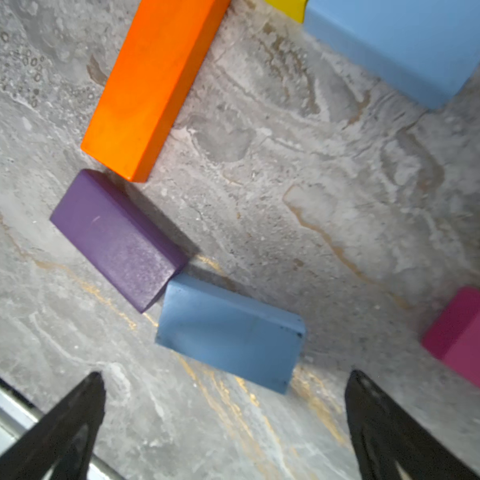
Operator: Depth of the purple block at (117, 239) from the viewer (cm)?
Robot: 11.9 cm
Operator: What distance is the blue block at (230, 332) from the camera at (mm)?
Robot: 113 mm
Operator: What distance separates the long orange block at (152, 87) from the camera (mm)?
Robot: 112 mm
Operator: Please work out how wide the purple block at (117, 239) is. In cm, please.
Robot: 3.1 cm
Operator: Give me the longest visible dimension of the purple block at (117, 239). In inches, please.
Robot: 2.4 in
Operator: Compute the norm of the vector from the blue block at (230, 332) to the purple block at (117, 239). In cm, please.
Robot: 6.2 cm
